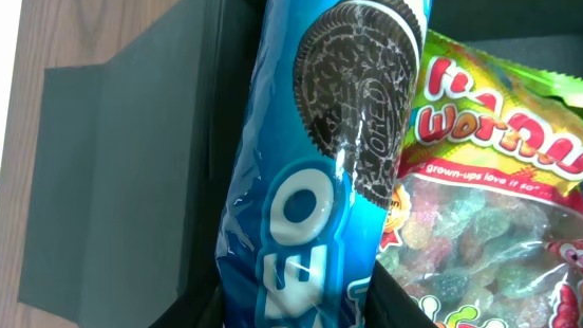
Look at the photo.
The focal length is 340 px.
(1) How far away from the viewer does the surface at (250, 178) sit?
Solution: 0.077 meters from the camera.
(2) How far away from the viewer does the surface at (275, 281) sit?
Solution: 0.072 meters from the camera.
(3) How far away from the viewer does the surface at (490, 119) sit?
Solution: 0.126 meters from the camera.
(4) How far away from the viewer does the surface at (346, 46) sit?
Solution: 0.074 meters from the camera.
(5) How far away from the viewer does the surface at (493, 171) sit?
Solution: 0.127 meters from the camera.
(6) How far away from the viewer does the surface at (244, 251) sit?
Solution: 0.075 meters from the camera.
